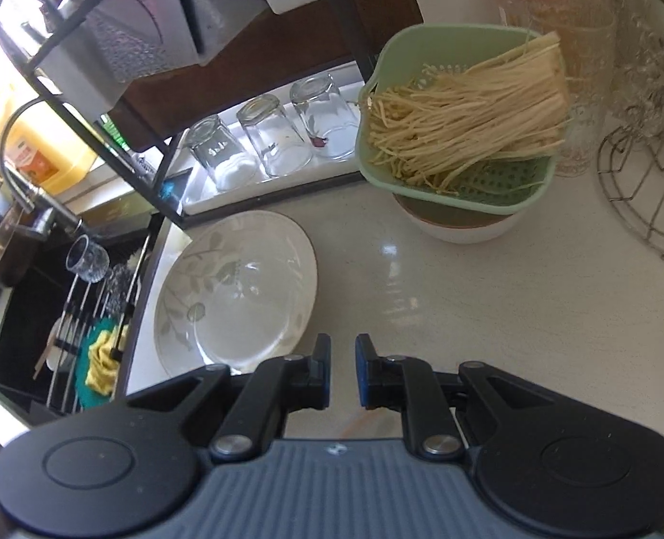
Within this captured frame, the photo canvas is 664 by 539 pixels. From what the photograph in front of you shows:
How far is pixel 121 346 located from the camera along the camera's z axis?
0.413 metres

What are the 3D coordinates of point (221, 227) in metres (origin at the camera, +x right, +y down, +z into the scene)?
(-0.117, -0.044, 0.360)

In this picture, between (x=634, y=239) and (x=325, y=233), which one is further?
(x=325, y=233)

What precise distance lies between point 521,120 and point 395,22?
0.625 feet

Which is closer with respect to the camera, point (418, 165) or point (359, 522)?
point (359, 522)

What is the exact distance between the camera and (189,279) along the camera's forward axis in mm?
359

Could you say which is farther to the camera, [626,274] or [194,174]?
[194,174]

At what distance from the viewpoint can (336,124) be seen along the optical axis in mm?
359

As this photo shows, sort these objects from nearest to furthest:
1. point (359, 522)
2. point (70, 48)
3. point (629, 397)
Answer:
point (359, 522)
point (629, 397)
point (70, 48)

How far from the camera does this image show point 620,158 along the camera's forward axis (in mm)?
250

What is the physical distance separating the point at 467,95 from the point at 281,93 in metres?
0.234

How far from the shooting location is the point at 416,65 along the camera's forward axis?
0.229 m

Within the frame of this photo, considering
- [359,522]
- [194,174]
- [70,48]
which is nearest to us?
[359,522]

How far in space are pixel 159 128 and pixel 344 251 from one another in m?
0.288

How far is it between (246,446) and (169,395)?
0.030 metres

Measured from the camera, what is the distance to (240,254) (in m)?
0.362

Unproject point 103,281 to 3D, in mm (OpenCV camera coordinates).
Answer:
(-417, 25, 550)

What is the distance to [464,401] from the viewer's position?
82mm

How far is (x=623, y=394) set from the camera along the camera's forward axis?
17.7 centimetres

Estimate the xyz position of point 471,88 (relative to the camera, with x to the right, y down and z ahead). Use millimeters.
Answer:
(83, -108, 181)

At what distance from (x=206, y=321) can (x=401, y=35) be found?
316 mm

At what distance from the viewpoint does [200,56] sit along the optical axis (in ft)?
0.825

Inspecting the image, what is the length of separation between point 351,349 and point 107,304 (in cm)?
47.9
